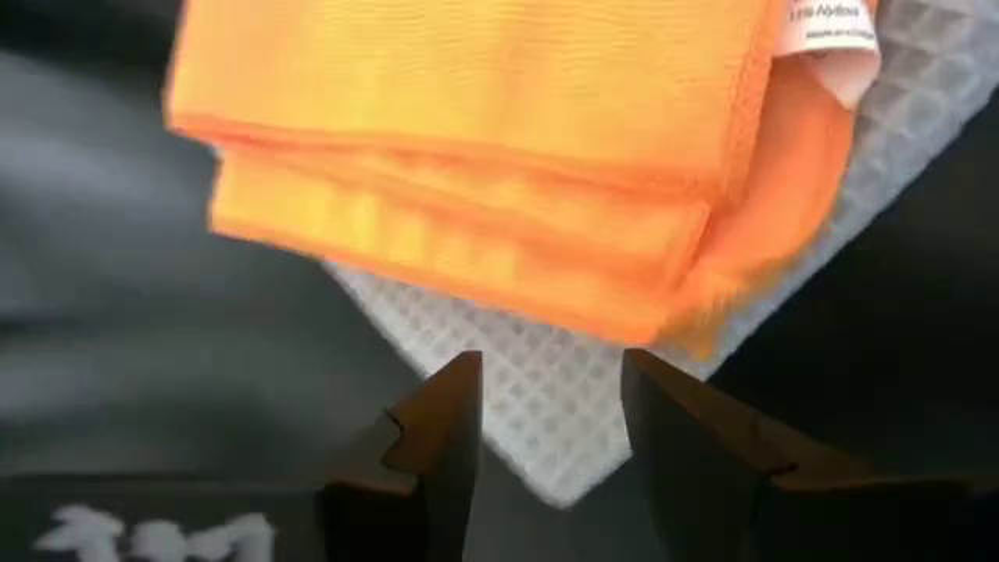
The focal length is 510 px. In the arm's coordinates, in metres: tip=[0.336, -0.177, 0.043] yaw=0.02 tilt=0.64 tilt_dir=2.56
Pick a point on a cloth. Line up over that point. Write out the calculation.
Cloth: at (553, 420)
Spot straight below the gripper: (605, 350)
Gap right in the picture ≈ -0.015 m
Gap up in the picture ≈ -0.022 m
Picture right, in the arm's axes = (cos(yaw), sin(yaw)) = (cos(0.02), sin(0.02)) = (1.000, 0.020)
Picture up, in the arm's axes = (-sin(yaw), cos(yaw)) = (-0.020, 1.000)
Move = gap right * picture right + gap up * picture up = -0.015 * (1.000, 0.020) + (-0.022) * (-0.020, 1.000) = (-0.015, -0.022) m
Target = tip + move = (0.336, -0.177) + (-0.015, -0.022) = (0.321, -0.199) m
Distance to move = sqrt((-0.015)^2 + (-0.022)^2) = 0.027 m
Lined up already (within 0.02 m)? 0.027 >= 0.02, so no
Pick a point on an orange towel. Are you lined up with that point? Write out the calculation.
Orange towel: at (564, 158)
Spot straight below the gripper: (605, 350)
Gap right in the picture ≈ -0.004 m
Gap up in the picture ≈ 0.049 m
Picture right, in the arm's axes = (cos(yaw), sin(yaw)) = (cos(0.02), sin(0.02)) = (1.000, 0.020)
Picture up, in the arm's axes = (-sin(yaw), cos(yaw)) = (-0.020, 1.000)
Move = gap right * picture right + gap up * picture up = -0.004 * (1.000, 0.020) + 0.049 * (-0.020, 1.000) = (-0.005, 0.049) m
Target = tip + move = (0.336, -0.177) + (-0.005, 0.049) = (0.331, -0.128) m
Distance to move = sqrt((-0.005)^2 + 0.049^2) = 0.049 m
Lined up (within 0.02 m)? 0.049 >= 0.02, so no
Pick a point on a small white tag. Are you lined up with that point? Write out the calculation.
Small white tag: at (831, 36)
Spot straight below the gripper: (605, 350)
Gap right in the picture ≈ 0.051 m
Gap up in the picture ≈ 0.065 m
Picture right, in the arm's axes = (cos(yaw), sin(yaw)) = (cos(0.02), sin(0.02)) = (1.000, 0.020)
Picture up, in the arm's axes = (-sin(yaw), cos(yaw)) = (-0.020, 1.000)
Move = gap right * picture right + gap up * picture up = 0.051 * (1.000, 0.020) + 0.065 * (-0.020, 1.000) = (0.050, 0.066) m
Target = tip + move = (0.336, -0.177) + (0.050, 0.066) = (0.386, -0.111) m
Distance to move = sqrt(0.050^2 + 0.066^2) = 0.083 m
Lined up (within 0.02 m)? 0.083 >= 0.02, so no
